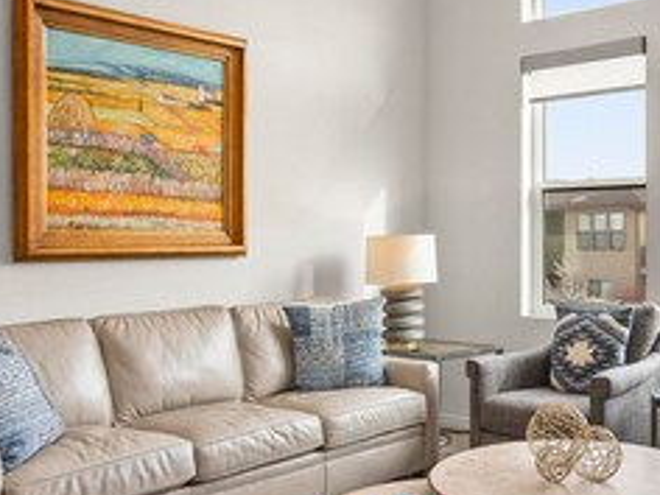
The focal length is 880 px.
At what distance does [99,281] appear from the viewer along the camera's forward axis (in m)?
4.09

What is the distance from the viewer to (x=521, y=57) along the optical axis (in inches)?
195

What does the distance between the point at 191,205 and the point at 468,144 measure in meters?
1.77

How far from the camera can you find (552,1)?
4.94m

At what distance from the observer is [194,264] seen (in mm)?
4410

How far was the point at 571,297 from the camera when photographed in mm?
4840

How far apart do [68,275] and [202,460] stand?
1.13m

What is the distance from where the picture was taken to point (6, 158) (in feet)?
12.6

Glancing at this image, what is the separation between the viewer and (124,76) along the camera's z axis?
4104 millimetres

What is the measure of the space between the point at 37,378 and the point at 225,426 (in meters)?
0.67

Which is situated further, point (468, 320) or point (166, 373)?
point (468, 320)

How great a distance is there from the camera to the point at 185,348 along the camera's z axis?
13.0 ft

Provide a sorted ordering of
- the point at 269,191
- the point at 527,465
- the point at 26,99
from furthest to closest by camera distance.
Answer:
the point at 269,191 > the point at 26,99 > the point at 527,465

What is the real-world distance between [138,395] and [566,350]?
74.3 inches

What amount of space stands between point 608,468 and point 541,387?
1844 millimetres

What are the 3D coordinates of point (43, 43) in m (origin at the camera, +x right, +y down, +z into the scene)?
(-1.13, -0.83, 3.87)

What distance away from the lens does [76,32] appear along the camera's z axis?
3970 millimetres

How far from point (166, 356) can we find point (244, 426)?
1.86 ft

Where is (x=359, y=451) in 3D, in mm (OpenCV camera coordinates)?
(145, 884, 3873)

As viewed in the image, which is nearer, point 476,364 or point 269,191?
point 476,364

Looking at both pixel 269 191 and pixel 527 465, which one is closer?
pixel 527 465

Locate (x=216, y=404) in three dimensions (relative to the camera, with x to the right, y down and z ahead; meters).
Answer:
(-0.45, 0.67, 3.93)

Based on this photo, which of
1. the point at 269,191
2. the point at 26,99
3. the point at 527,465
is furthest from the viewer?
the point at 269,191
